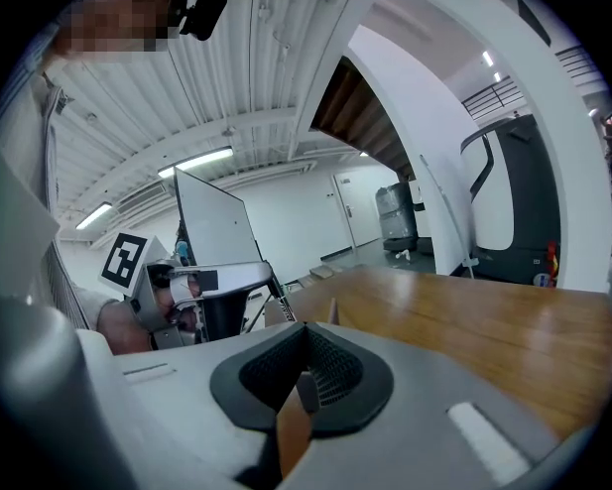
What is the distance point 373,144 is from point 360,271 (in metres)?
2.54

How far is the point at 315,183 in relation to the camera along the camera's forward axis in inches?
137.84

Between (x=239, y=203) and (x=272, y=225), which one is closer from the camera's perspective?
(x=239, y=203)

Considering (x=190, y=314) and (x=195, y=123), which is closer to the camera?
(x=190, y=314)

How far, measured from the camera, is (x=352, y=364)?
0.07 metres

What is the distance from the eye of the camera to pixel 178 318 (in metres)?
0.13

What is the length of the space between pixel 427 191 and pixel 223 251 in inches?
63.06

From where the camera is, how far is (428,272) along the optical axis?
1.21 metres

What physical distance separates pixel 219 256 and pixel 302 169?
2953mm

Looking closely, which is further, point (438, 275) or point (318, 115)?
point (318, 115)

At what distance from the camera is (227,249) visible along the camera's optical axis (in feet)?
3.95

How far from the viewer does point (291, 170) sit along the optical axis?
10.465 ft

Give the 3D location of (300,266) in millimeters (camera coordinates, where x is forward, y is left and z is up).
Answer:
(3344, 134, -481)

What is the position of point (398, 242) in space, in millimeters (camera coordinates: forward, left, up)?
(2072, -1406, 36)

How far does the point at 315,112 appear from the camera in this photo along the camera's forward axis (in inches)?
73.12

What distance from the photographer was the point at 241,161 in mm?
2679

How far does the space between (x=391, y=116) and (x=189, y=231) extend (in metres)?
1.65

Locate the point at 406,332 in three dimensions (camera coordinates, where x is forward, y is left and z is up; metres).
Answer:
(0.266, -0.220, -0.194)

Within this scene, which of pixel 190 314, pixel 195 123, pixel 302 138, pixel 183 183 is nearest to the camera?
pixel 190 314

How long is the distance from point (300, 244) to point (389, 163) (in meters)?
2.52

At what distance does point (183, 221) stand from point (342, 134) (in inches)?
106.28

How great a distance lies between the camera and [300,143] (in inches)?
100.62

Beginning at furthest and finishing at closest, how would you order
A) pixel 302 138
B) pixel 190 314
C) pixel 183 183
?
pixel 302 138 → pixel 183 183 → pixel 190 314
